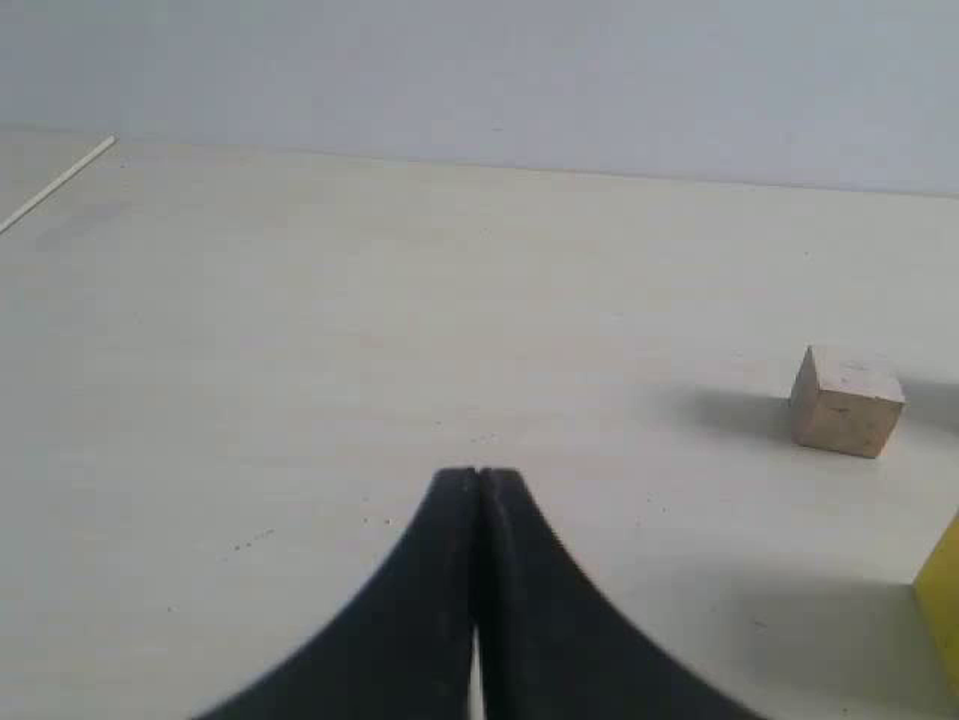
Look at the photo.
Operator: Approach-axis distance from fingertips to the yellow cube @ column 937, row 584, please.
Robot: about 14.3 centimetres
Operator: how far left right up down to get on the yellow cube @ column 937, row 584
Robot: 18.3 centimetres right and 13.0 centimetres down
Operator: How far apart are the fingertips and the slightly smaller wood cube @ column 847, row 401?
Robot: about 30.6 centimetres
